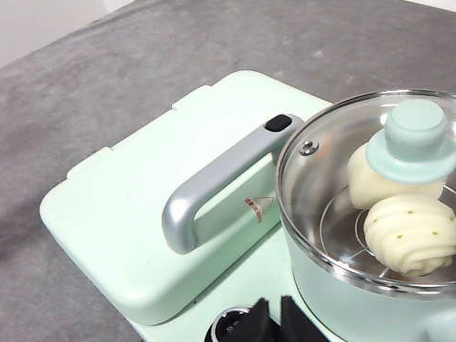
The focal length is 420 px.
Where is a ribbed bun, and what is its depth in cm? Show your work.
Position in the image: (412, 234)
Endpoints: (403, 195), (423, 274)
Span in pixels = √((423 - 403)² + (274 - 195)²) = 81 px
Actual span ≈ 4.9 cm
Distance = focal length · actual span / span in pixels = 420 · 4.9 / 81 = 25.4 cm
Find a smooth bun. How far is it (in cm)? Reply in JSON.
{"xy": [371, 182], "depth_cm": 28.4}
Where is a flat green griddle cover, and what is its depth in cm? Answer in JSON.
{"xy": [126, 221], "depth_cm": 32.4}
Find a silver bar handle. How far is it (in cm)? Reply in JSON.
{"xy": [214, 180], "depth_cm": 29.0}
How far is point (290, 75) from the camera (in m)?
0.59
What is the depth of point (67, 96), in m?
0.62
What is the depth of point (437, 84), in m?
0.53
